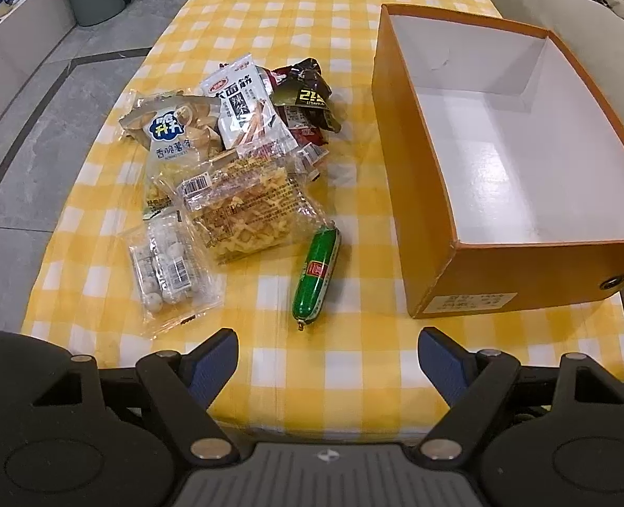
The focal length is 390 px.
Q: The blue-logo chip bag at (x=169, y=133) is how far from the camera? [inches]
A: Looks like 12.6 inches.
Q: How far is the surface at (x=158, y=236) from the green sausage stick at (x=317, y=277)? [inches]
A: Just about 5.8 inches.
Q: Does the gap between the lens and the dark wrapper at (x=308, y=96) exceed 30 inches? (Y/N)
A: N
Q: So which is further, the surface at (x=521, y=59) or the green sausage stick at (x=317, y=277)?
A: The surface at (x=521, y=59) is further.
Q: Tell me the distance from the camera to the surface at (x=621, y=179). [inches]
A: It's about 10.3 inches away.
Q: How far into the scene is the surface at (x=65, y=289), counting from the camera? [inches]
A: That's 12.2 inches.
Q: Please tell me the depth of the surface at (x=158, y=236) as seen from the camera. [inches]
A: The surface at (x=158, y=236) sits about 12.9 inches away.
